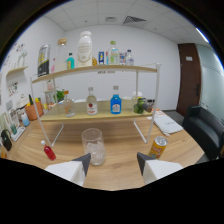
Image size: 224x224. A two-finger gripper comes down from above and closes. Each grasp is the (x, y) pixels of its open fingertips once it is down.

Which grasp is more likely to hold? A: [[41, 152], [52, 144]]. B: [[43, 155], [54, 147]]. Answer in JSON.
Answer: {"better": "A", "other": "misses"}

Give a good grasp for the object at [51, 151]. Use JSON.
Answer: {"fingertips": [[42, 150], [49, 145]]}

